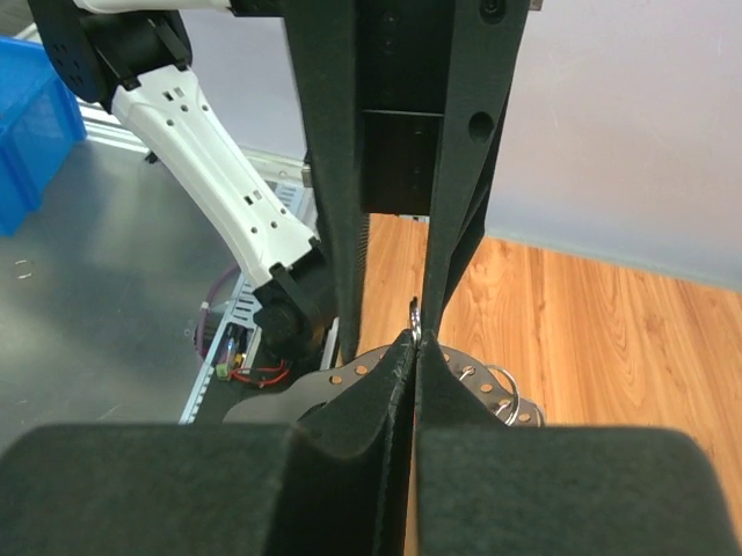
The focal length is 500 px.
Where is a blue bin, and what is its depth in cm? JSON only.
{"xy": [4, 127], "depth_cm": 51.0}
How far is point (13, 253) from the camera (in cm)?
54.8
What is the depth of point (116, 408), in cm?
47.4
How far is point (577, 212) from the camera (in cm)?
78.7
